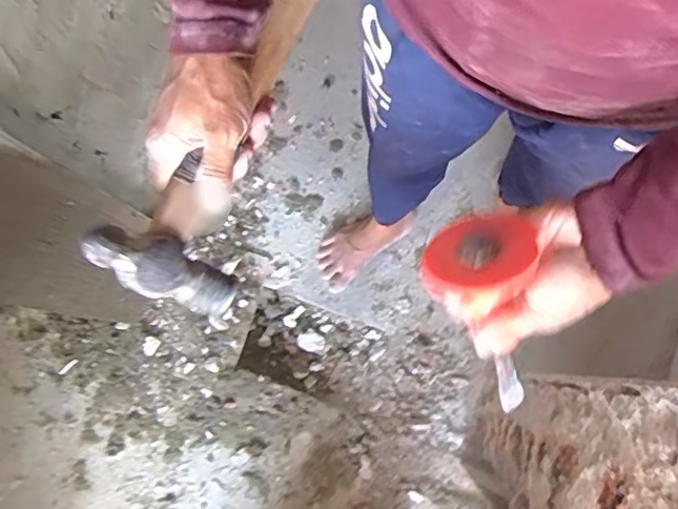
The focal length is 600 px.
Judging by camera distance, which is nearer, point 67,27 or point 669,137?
point 669,137

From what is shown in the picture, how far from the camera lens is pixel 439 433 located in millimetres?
1142

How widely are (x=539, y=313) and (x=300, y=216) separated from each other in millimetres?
890

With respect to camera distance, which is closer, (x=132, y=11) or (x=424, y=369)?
(x=132, y=11)

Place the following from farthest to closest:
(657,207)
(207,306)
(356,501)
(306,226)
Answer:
(306,226), (356,501), (207,306), (657,207)

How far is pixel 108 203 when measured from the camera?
978 mm

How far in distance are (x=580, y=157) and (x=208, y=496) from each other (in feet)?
3.06

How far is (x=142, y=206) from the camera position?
3.513 feet

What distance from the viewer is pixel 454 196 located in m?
1.23

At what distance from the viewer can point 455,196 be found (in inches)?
48.51

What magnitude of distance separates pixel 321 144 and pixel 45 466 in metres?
0.85

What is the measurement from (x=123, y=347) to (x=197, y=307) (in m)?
0.84

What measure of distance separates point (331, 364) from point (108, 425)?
45.5 cm

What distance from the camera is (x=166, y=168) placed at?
0.41m

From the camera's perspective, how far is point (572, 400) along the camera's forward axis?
59.6 cm

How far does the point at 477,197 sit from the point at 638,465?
873mm

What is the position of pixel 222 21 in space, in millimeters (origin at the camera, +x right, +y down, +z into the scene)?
(-74, -147, 376)

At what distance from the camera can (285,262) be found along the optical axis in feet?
4.06

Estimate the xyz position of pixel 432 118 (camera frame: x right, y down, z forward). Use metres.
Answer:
(0.097, -0.140, 0.615)

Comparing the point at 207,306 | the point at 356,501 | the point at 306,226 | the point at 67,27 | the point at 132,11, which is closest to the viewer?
the point at 207,306

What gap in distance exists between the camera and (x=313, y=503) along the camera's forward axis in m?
1.13

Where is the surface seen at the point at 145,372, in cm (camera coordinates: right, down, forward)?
(-38.3, 23.4, 118.1)

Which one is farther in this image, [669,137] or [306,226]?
[306,226]
